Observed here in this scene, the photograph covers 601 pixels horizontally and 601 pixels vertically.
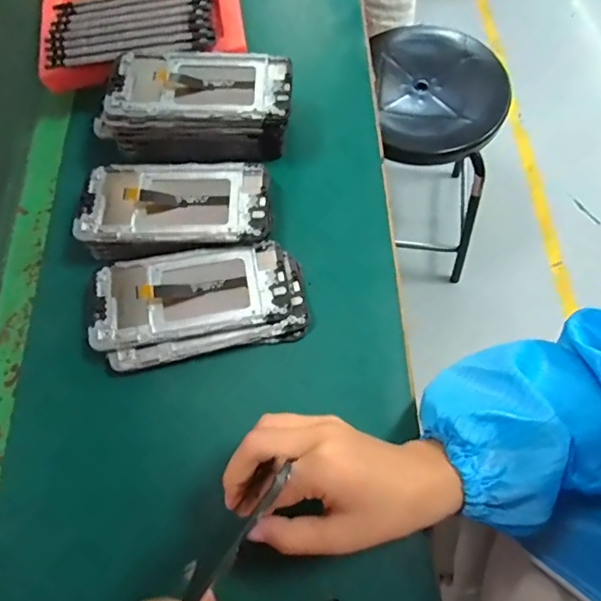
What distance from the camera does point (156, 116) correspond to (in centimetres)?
42.4

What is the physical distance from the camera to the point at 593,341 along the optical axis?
14.37 inches

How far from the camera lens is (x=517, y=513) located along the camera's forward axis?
0.30 meters

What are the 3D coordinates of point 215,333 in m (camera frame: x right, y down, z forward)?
(-0.066, 0.026, 0.389)

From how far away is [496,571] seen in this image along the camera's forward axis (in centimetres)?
43.8

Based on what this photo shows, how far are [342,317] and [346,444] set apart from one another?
0.29 meters

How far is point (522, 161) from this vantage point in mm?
1321

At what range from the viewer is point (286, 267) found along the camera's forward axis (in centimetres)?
41.2

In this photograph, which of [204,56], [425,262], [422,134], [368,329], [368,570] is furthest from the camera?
[425,262]

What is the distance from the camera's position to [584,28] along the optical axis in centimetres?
209.3

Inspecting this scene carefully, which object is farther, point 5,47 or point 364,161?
point 5,47

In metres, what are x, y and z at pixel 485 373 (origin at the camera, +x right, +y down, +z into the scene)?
(0.130, 0.051, 0.348)

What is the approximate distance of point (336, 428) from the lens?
0.978 ft

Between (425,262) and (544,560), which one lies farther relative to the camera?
(425,262)

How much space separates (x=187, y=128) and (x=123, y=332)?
0.611 ft

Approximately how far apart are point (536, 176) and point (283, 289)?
1.14m

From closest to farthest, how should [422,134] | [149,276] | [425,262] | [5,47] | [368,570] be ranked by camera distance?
1. [368,570]
2. [149,276]
3. [5,47]
4. [422,134]
5. [425,262]

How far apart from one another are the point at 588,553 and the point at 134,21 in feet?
1.87

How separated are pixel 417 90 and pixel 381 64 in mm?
84

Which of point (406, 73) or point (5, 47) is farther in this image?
point (406, 73)

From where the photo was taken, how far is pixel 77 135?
1.643 ft

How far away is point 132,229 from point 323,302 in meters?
0.23

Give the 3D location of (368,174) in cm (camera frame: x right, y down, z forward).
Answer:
(7.0, -13.1, 51.4)
